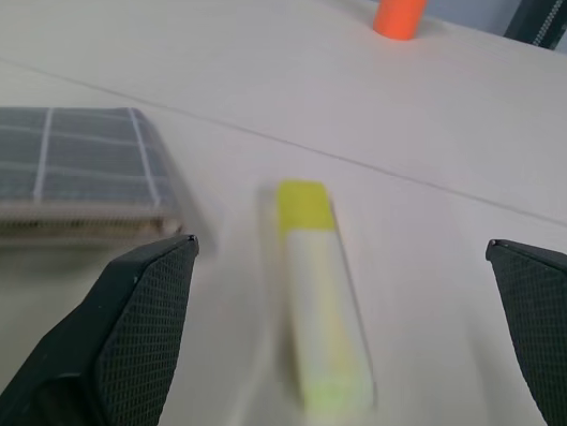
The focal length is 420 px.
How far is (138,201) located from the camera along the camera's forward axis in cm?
17.5

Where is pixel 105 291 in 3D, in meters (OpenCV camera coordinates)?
(-0.028, 0.013, 0.068)

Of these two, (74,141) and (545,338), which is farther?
(74,141)

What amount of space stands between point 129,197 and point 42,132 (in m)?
0.064

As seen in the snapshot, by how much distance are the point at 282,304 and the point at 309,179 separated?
9.8 centimetres

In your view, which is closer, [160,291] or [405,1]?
[160,291]

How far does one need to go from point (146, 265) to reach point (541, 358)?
0.075m

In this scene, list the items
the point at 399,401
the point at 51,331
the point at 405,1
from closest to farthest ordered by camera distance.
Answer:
the point at 51,331 → the point at 399,401 → the point at 405,1

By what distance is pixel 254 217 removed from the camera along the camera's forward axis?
21.7cm

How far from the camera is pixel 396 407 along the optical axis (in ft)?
0.487

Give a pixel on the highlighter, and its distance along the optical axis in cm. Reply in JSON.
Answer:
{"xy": [321, 292], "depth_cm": 17.6}

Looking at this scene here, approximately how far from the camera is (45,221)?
0.166 meters

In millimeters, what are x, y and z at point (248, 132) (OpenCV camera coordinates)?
(-24, -54, 287)

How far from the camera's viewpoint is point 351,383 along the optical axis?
0.500 ft

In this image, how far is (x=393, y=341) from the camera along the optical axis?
0.168 metres

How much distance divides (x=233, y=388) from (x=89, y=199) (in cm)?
9.2

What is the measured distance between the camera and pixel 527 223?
0.853ft

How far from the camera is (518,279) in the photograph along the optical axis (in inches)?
3.43
